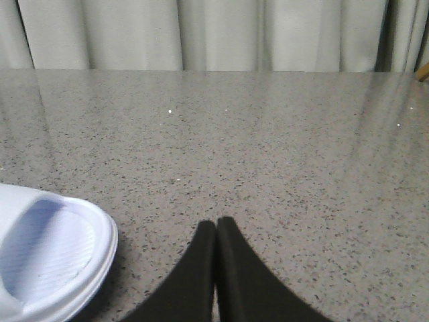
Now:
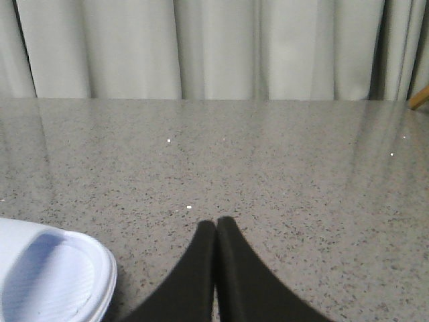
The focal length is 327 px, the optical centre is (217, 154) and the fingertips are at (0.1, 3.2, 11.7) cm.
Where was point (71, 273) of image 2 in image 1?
[71, 238]
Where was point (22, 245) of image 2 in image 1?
[20, 211]
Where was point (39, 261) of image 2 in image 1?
[40, 226]
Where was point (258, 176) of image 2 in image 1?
[261, 146]
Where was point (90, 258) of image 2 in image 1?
[90, 224]
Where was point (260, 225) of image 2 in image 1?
[263, 193]
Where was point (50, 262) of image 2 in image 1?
[50, 227]
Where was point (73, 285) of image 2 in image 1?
[73, 249]
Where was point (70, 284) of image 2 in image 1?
[70, 248]
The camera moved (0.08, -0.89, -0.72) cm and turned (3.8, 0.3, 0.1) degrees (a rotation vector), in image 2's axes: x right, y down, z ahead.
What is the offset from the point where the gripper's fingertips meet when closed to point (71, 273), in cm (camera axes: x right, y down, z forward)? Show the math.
Match in image 1: (71, 238)
Lens distortion: small, but the shift is too small to rely on once the turn is undone
Depth ≈ 19.5 cm
Right of the camera = (x − centre x) × depth ÷ focal length = (71 − 217) × 19.5 ÷ 327 = -8.7 cm
Down from the camera = (y − centre y) × depth ÷ focal length = (273 − 154) × 19.5 ÷ 327 = 7.1 cm
From the fingertips = (right, down, depth) − fingertips = (-8.7, 7.1, 19.5) − (0.1, 3.2, 11.7) = (-8.8, 3.9, 7.8) cm
Between the fingers? no
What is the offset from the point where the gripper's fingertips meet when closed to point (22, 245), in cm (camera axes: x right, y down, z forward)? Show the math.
Match in image 1: (20, 211)
Lens distortion: small, but the shift is too small to rely on once the turn is undone
Depth ≈ 18.5 cm
Right of the camera = (x − centre x) × depth ÷ focal length = (22 − 217) × 18.5 ÷ 327 = -11.0 cm
Down from the camera = (y − centre y) × depth ÷ focal length = (245 − 154) × 18.5 ÷ 327 = 5.1 cm
From the fingertips = (right, down, depth) − fingertips = (-11.0, 5.1, 18.5) − (0.1, 3.2, 11.7) = (-11.1, 1.9, 6.8) cm
Between the fingers? no
